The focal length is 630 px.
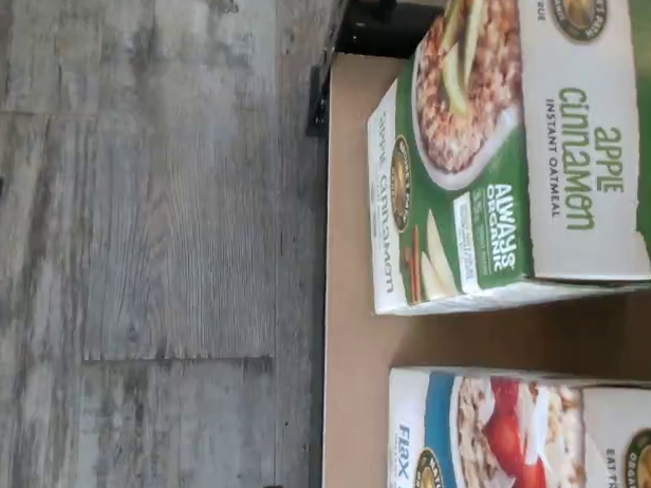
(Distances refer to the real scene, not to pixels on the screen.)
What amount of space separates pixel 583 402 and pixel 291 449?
29.4 centimetres

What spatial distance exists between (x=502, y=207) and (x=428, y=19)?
0.208 meters

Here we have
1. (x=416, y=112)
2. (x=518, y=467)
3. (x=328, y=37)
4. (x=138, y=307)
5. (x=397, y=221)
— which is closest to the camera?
(x=518, y=467)

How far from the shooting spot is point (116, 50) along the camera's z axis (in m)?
0.492

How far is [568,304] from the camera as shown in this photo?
0.414m

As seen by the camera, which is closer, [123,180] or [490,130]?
[490,130]

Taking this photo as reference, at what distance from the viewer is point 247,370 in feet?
1.507

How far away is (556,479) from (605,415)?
0.026 metres

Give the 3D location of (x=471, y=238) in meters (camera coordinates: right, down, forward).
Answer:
(0.055, -0.002, 0.236)

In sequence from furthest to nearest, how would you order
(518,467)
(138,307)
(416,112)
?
(138,307) > (416,112) > (518,467)

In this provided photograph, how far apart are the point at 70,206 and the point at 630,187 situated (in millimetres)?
382

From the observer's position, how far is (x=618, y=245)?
0.208 meters

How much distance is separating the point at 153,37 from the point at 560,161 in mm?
379

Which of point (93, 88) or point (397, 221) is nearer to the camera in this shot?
point (397, 221)

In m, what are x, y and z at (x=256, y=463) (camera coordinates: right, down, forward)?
(-0.049, 0.154, 0.449)

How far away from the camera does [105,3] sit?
1.631ft

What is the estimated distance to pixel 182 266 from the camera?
0.467 meters

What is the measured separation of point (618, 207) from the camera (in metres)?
0.211

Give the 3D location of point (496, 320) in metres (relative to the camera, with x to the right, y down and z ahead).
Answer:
(0.110, 0.049, 0.407)

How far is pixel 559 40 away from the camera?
0.216 meters

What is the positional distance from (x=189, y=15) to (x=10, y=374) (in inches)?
11.62

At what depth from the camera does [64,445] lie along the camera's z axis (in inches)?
17.15

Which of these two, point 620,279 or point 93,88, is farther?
point 93,88
